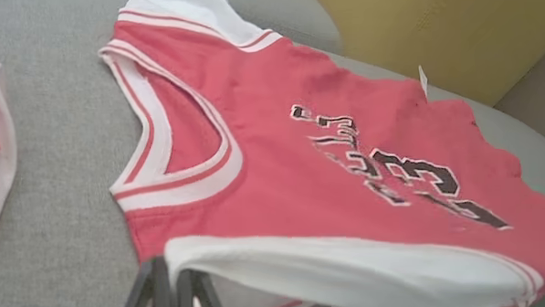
Is the point at (x=171, y=17) farther from the camera than the point at (x=279, y=165)? Reply YES or NO. Answer: YES.
The point at (x=83, y=46): less than 100 millimeters from camera? Reply YES or NO. Answer: NO.
At what distance from the camera does the point at (x=365, y=176) appear? (Unit: mm) Answer: 332
How far off is the point at (x=193, y=270) from whoever took this picture? (Unit: mm) Answer: 96
Is the point at (x=106, y=285) less than 100 millimeters out from the lens? Reply YES or NO. Answer: NO.
How far does the point at (x=354, y=86) lie from the point of view of this shot? (Unit: mm) Answer: 461
